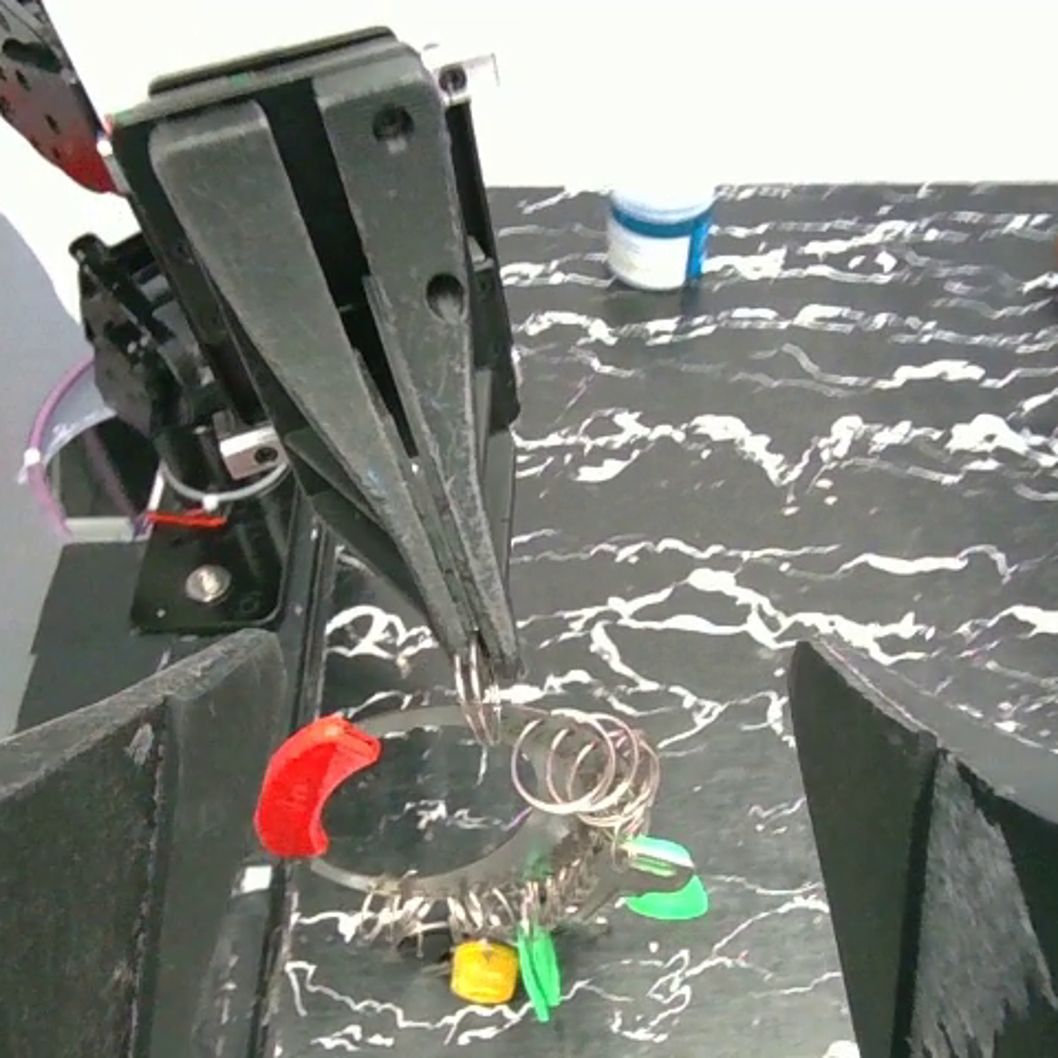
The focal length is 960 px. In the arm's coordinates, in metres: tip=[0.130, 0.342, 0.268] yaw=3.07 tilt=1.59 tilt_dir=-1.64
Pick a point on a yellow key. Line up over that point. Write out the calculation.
Yellow key: at (486, 968)
Where the gripper would land: (536, 1053)
Error right in the image ≈ -0.017 m
Error up in the image ≈ 0.020 m
Image right, in the arm's axes = (cos(yaw), sin(yaw)) = (cos(3.07), sin(3.07)) = (-0.997, 0.072)
Image up, in the arm's axes = (-sin(yaw), cos(yaw)) = (-0.072, -0.997)
Move = error right * image right + error up * image up = -0.017 * (-0.997, 0.072) + 0.020 * (-0.072, -0.997) = (0.016, -0.021) m
New position = tip + move = (0.130, 0.342) + (0.016, -0.021) = (0.146, 0.321) m
Distance to move = sqrt(0.016^2 + (-0.021)^2) = 0.026 m
Lined up before moving (within 0.02 m)? 0.026 >= 0.02, so no
